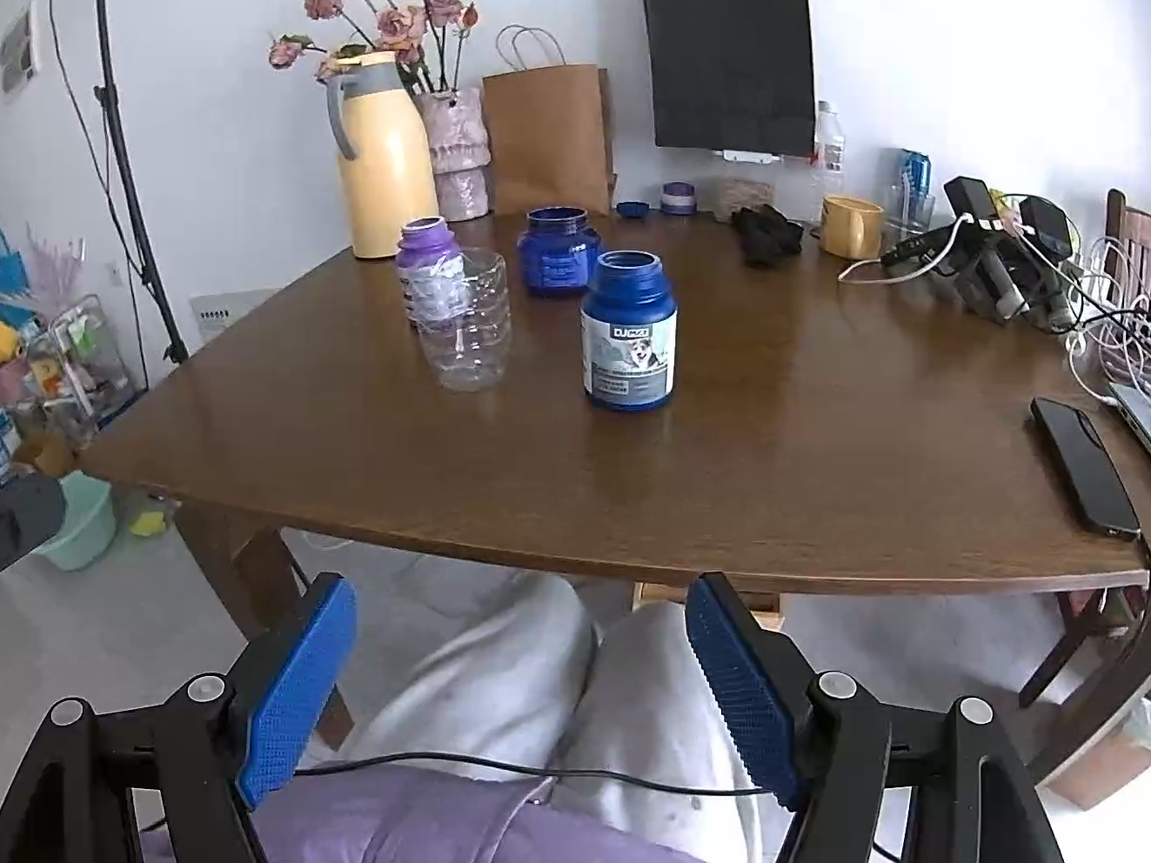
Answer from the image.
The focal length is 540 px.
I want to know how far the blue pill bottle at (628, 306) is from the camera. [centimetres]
Around 32.0 cm

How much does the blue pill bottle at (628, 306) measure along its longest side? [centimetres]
Around 10.5 cm

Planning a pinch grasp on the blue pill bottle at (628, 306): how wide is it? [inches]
Around 2.4 in

